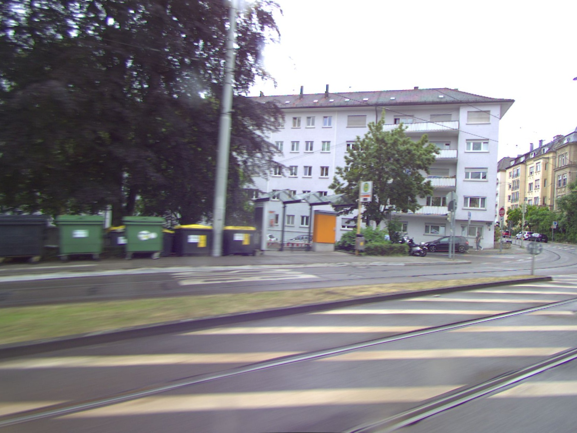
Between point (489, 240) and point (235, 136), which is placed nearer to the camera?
point (235, 136)

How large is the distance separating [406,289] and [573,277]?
794 centimetres

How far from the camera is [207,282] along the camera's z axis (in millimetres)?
9214

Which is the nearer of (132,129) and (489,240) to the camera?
(132,129)

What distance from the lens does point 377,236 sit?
19.9 meters

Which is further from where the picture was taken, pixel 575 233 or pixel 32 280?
pixel 575 233

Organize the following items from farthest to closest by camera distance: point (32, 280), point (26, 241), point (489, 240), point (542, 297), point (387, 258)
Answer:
point (489, 240), point (387, 258), point (26, 241), point (32, 280), point (542, 297)

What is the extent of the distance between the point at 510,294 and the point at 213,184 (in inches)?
492

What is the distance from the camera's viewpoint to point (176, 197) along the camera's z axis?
16699 mm

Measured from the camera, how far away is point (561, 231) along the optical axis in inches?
2275

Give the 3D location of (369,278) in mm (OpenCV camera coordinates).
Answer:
(2323, 1709, 10054)

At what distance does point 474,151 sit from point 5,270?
37617 millimetres

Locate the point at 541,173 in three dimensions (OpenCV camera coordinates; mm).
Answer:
(51976, -8456, 70646)

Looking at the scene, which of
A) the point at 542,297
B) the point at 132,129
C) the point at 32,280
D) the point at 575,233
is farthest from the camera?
the point at 575,233

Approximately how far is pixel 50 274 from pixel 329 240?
11835 millimetres

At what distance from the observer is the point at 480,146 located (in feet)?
116

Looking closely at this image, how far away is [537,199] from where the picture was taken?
70688mm

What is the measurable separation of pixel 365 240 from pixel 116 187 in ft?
40.8

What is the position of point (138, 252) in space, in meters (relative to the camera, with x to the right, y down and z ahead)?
(-5.06, 1.16, 12.28)

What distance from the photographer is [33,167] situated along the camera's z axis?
1190 centimetres

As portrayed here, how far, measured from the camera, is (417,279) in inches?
372

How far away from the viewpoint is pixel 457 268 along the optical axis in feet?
45.0

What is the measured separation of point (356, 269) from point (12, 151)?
39.0 feet
